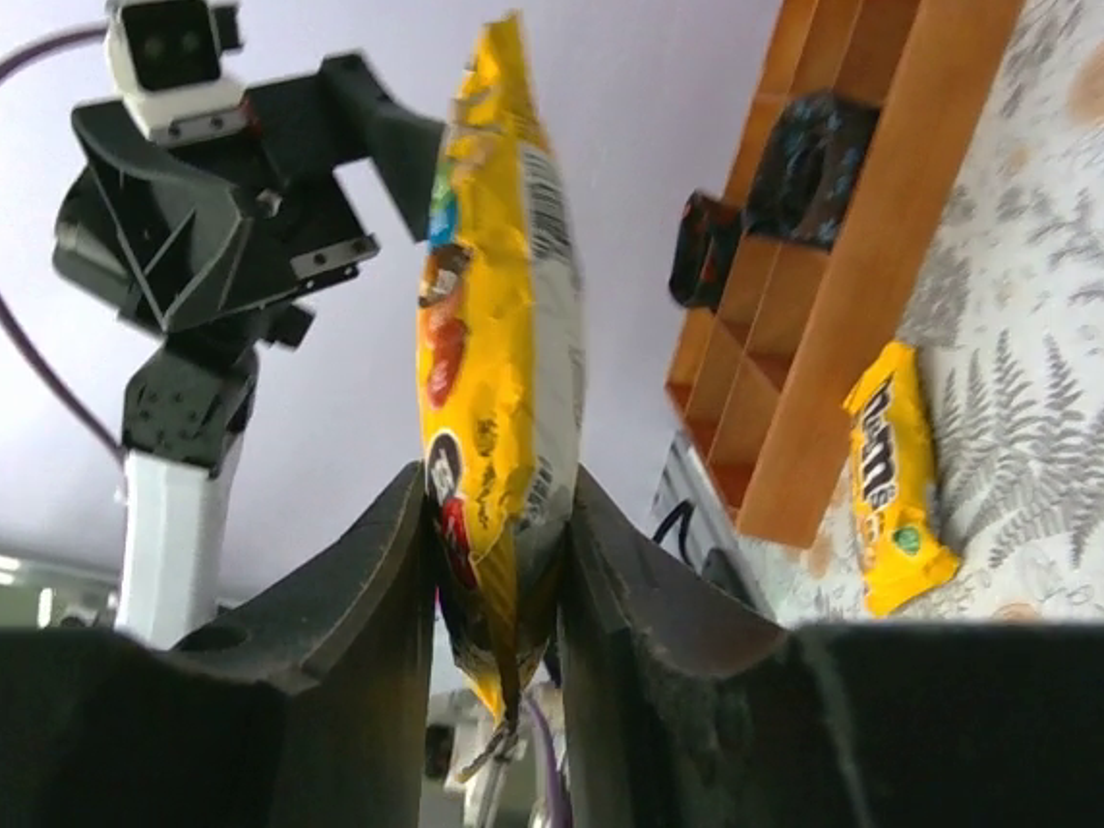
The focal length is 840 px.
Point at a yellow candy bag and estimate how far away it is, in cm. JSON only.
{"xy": [905, 558], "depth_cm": 37.8}
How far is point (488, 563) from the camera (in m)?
0.116
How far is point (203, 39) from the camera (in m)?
0.389
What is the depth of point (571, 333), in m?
0.126
